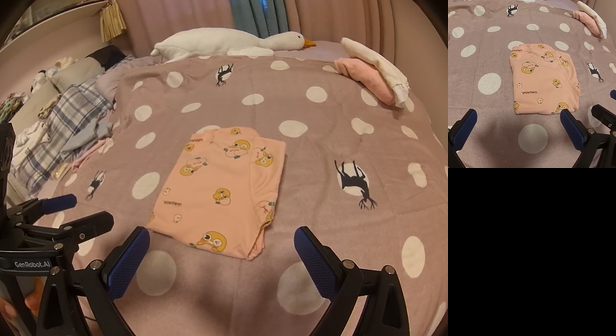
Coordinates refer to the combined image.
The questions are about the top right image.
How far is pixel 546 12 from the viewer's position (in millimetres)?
487

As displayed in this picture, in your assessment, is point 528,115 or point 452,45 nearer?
point 528,115

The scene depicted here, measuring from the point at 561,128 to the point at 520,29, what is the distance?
1.471ft

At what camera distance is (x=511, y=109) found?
0.226m

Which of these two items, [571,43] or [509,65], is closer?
[509,65]

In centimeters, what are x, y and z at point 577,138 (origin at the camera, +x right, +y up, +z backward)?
(4.1, -4.8, -7.1)

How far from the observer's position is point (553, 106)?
0.227 meters

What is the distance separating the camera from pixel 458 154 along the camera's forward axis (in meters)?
0.137

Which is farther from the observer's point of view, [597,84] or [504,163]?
[597,84]

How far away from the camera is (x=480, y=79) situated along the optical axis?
0.257m

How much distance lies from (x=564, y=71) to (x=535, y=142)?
209 millimetres

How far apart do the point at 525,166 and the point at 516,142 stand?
0.205 ft

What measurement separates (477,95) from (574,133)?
239 mm

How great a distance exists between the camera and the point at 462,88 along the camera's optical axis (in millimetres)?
231

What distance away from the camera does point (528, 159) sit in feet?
0.554

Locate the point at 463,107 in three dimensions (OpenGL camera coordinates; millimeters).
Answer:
(-173, -63, -203)

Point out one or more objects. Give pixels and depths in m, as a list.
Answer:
- mauve polka-dot bedspread (487, 48): 0.330 m
- small pink garment (544, 79): 0.257 m

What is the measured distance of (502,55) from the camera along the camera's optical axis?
12.58 inches
